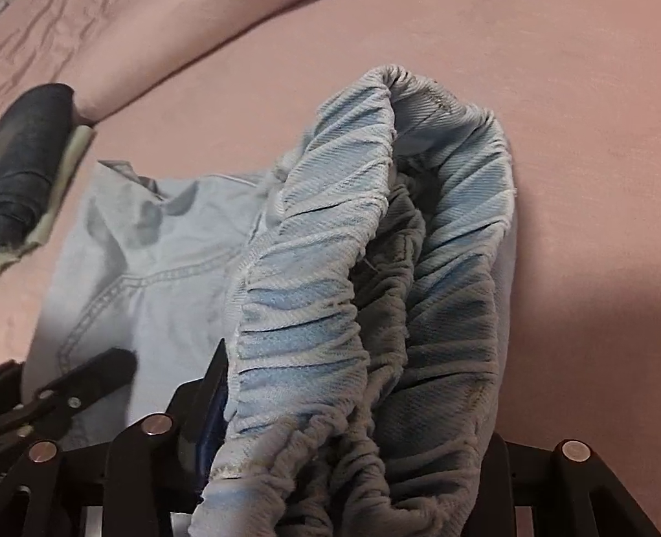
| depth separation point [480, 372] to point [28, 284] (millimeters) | 290 |
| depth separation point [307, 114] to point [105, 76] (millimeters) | 172 |
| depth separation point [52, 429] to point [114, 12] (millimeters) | 504 |
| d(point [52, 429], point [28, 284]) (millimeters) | 354 |
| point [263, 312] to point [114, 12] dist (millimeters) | 893 |
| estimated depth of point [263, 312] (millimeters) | 75 |
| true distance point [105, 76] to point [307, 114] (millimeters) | 350 |
